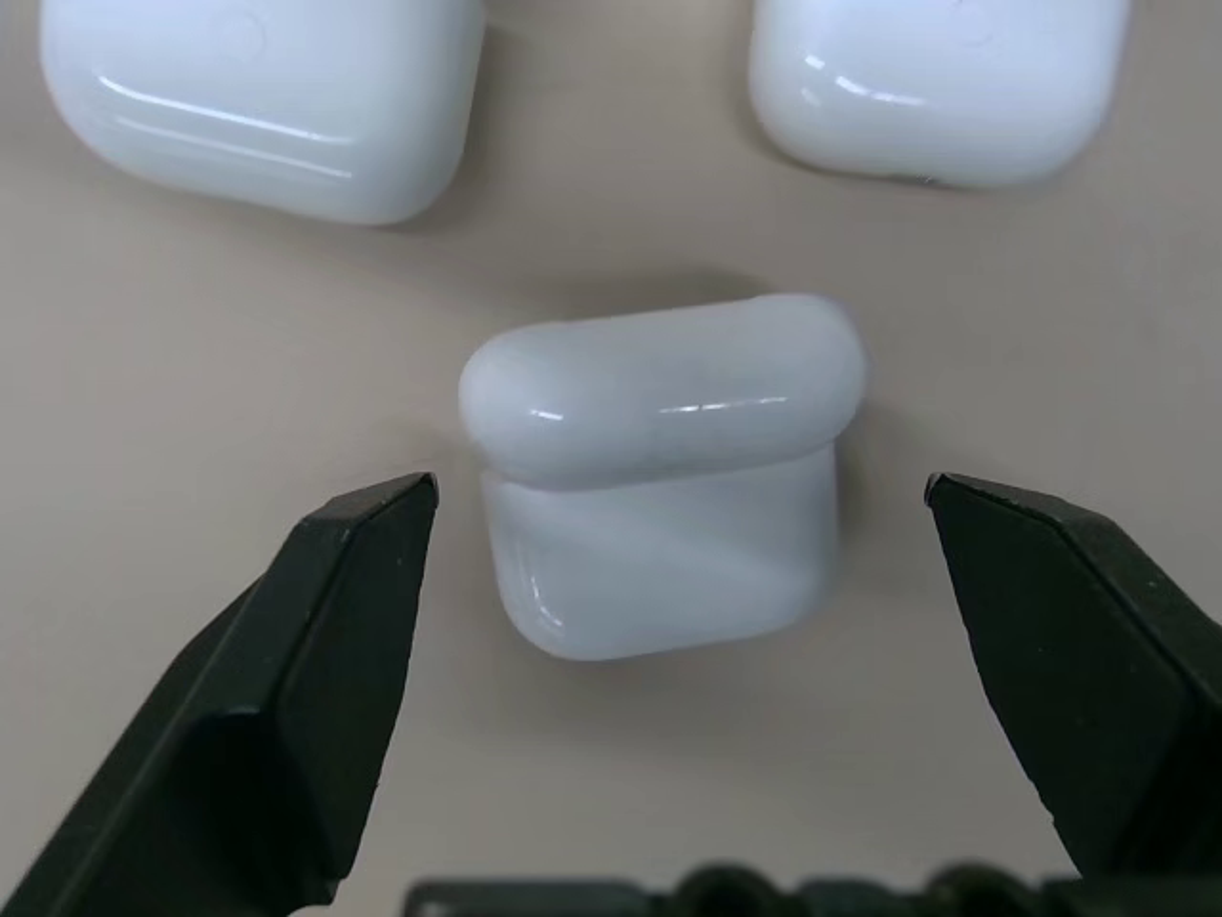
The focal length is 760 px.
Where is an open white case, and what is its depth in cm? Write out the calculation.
Position in the image: (657, 486)
Edge pixels: (485, 503), (834, 459)
Apparent size = √((834 − 485)² + (503 − 459)²) = 352 px
Real size ≈ 4.8 cm
Distance = focal length × real size ÷ apparent size = 760 × 4.8 ÷ 352 = 10.4 cm
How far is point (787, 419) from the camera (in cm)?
9.1
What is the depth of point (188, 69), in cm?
8.5
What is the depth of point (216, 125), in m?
0.087
